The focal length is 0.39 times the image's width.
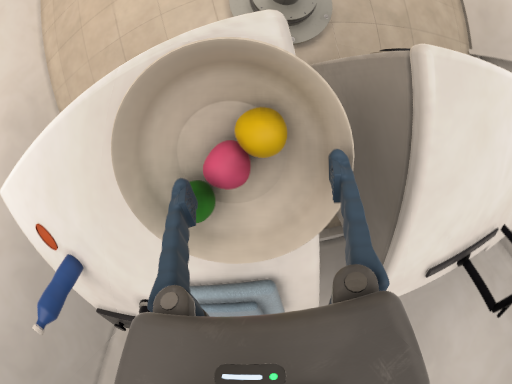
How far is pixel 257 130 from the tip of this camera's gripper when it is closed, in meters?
0.042

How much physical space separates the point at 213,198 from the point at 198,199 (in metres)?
0.023

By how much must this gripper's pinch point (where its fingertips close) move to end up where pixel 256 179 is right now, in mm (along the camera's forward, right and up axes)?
(59, -2, 2)

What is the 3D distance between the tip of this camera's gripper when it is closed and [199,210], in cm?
7.4

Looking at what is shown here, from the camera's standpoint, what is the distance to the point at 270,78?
0.530 ft

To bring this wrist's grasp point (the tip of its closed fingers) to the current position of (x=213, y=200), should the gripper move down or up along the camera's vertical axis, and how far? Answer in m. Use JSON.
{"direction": "down", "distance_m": 0.022}

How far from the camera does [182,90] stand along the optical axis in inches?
6.64

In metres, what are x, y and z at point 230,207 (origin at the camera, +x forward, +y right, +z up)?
(0.255, -0.033, -0.020)

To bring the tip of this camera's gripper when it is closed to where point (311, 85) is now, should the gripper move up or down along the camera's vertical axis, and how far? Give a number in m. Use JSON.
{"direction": "up", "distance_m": 0.074}

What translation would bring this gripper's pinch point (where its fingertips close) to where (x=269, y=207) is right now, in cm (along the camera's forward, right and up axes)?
(7.3, 1.4, -3.2)

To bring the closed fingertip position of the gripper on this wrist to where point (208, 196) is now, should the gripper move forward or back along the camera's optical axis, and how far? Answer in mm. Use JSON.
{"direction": "forward", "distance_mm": 34}

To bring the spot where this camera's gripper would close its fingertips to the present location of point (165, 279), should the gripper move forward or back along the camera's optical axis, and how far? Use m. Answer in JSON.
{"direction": "back", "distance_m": 0.092}

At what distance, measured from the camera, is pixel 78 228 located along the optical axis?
30.3 cm

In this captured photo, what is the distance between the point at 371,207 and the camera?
50.0cm

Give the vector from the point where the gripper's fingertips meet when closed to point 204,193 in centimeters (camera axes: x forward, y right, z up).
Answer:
(3.0, -5.8, -1.4)

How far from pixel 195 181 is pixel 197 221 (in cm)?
4.5

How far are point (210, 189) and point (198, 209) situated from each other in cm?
3.0

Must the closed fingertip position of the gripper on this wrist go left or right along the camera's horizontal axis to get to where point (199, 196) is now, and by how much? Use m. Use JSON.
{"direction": "left", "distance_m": 0.062}

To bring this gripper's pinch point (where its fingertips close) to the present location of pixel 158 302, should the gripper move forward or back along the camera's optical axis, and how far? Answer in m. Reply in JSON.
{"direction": "back", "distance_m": 0.106}

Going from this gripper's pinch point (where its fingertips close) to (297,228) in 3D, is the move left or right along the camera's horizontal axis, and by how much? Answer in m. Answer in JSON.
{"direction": "right", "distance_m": 0.047}
